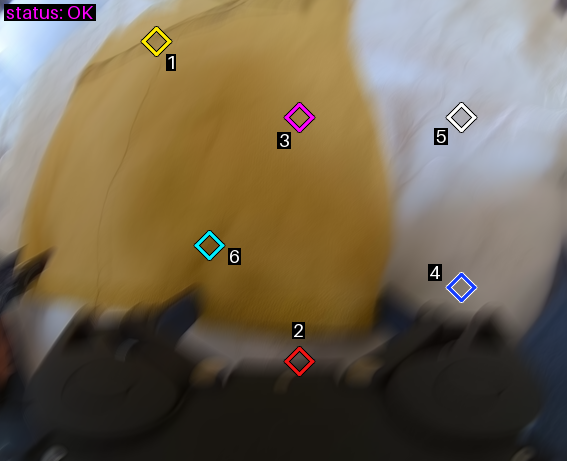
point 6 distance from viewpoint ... 140 mm.
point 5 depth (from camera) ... 133 mm.
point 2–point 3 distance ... 140 mm.
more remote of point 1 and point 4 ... Point 1.
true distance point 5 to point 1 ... 356 mm.
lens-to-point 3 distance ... 154 mm.
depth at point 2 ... 121 mm.
